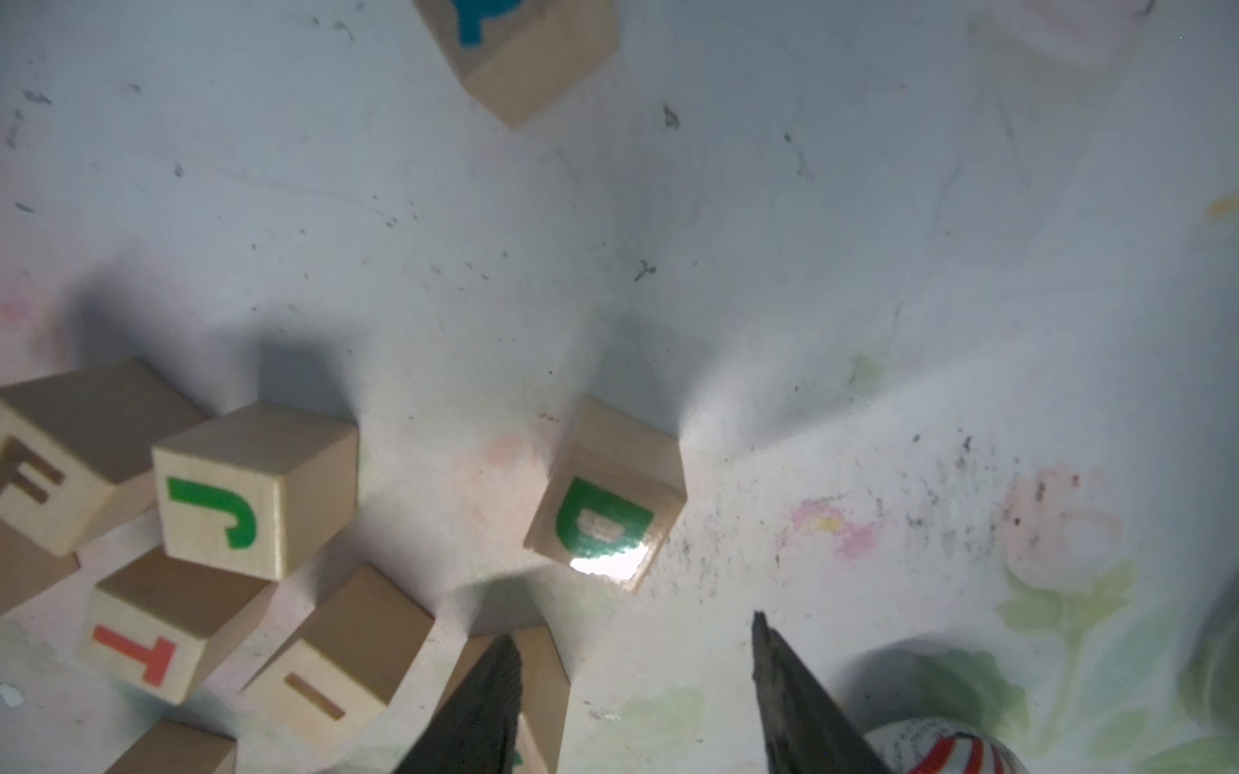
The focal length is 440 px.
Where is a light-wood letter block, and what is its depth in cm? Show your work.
Position in the image: (324, 686)
Opposite edges: (302, 624), (389, 701)
Size in the image = √((389 - 302)² + (701 - 624)²) = 116 px
Actual size ≈ 3.1 cm
Depth = focal length × actual size / size in the image = 440 × 3.1 / 116 = 11.8 cm
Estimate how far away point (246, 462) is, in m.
0.101
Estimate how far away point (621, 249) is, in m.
0.110
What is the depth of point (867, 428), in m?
0.123
